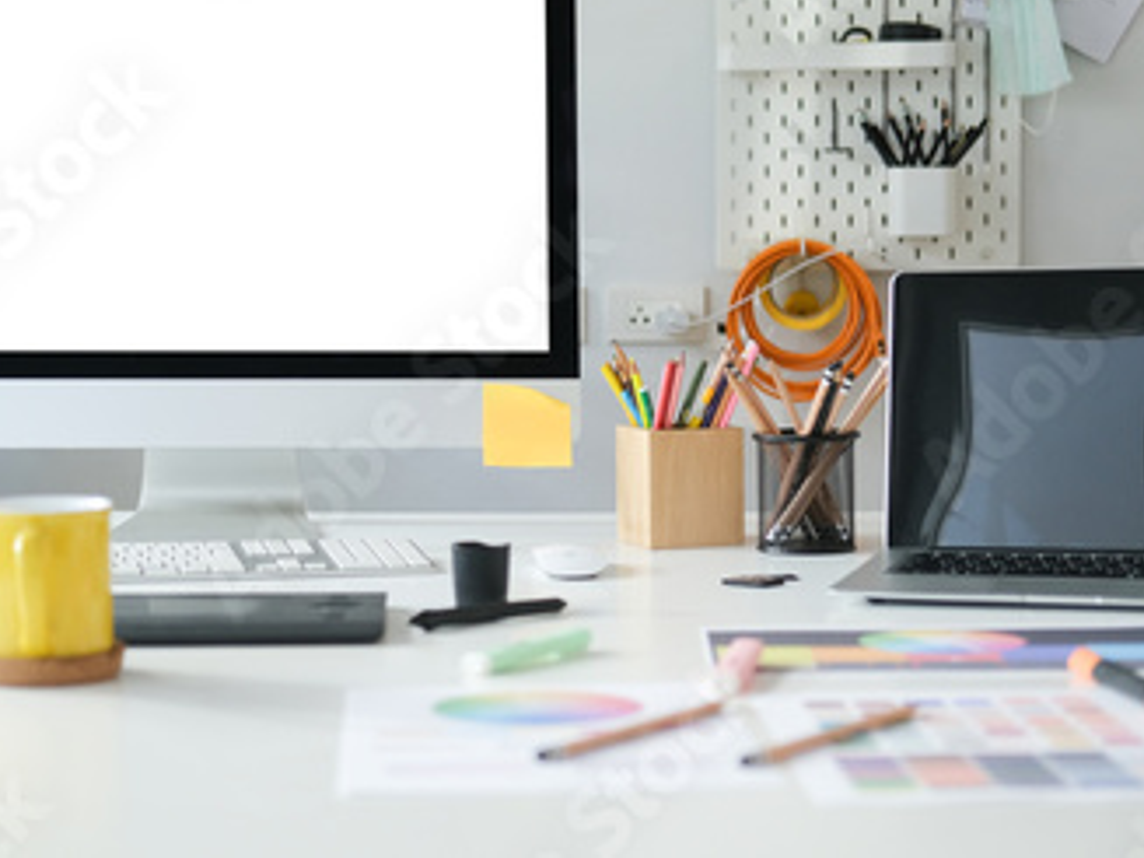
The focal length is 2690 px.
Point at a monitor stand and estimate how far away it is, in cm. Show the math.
Position in the image: (218, 495)
Edges: (117, 527), (302, 492)
Size in the image = sqrt((302 - 117)^2 + (527 - 492)^2) = 188 px
Physical size ≈ 16.3 cm
Distance from the camera = focal length * physical size / size in the image = 2690 * 16.3 / 188 = 233.2 cm
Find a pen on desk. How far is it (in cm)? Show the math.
Position in the image: (725, 688)
Edges: (544, 761), (757, 663)
Size in the image = sqrt((757 - 544)^2 + (761 - 663)^2) = 234 px
Physical size ≈ 14.4 cm
Distance from the camera = focal length * physical size / size in the image = 2690 * 14.4 / 234 = 165.5 cm
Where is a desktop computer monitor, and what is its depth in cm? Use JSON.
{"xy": [204, 204], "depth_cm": 223.1}
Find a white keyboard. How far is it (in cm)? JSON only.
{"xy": [194, 562], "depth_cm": 203.6}
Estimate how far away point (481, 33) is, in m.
2.24
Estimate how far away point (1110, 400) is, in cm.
206.3
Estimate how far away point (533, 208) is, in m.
2.24
